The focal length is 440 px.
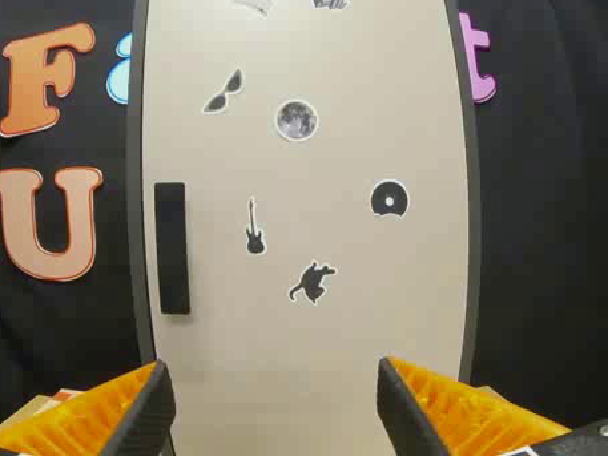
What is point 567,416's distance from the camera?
1.069 m

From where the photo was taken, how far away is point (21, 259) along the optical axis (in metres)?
0.893

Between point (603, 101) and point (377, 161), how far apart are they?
95.6cm

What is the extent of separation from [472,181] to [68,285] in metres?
0.891

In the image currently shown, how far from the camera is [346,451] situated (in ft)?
1.571

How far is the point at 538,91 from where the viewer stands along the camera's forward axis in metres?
1.030

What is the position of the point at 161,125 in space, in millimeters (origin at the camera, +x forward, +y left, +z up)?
(415, 145, 118)

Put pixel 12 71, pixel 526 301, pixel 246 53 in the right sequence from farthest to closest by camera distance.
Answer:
pixel 526 301 → pixel 12 71 → pixel 246 53

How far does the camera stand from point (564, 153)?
1.045 metres

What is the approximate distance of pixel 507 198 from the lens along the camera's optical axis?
1059 millimetres

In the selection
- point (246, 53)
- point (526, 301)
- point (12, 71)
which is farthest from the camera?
point (526, 301)

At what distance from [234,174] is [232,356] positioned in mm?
222

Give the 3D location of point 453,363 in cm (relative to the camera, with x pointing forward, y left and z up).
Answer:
(47.4, -17.6, -18.6)

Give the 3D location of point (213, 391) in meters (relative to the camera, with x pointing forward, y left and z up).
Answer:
(0.450, 0.097, -0.212)

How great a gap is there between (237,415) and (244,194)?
28.9 cm

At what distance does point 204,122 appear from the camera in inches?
16.51

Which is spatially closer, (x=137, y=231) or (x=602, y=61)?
(x=137, y=231)

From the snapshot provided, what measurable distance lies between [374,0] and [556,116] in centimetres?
87.5

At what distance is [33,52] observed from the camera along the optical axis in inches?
34.01

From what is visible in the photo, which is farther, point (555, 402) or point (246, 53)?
point (555, 402)

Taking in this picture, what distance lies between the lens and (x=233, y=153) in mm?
425

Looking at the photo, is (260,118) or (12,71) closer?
(260,118)

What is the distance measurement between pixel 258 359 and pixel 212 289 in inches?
4.06
